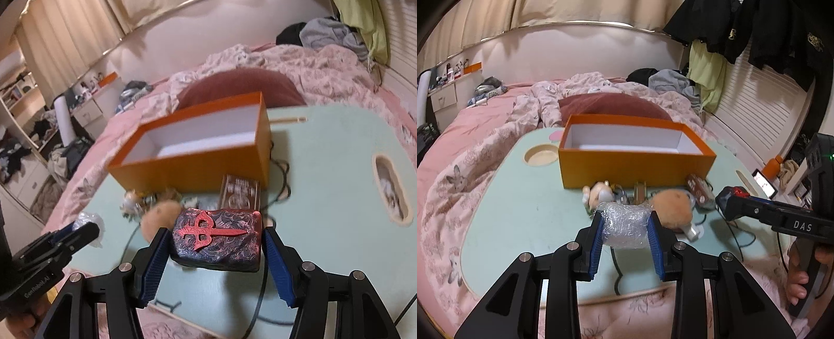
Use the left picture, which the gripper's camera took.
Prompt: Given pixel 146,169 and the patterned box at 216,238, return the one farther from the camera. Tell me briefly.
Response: Pixel 146,169, by depth.

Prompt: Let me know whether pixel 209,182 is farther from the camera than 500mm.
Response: No.

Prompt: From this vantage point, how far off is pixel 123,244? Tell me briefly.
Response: Maybe 222mm.

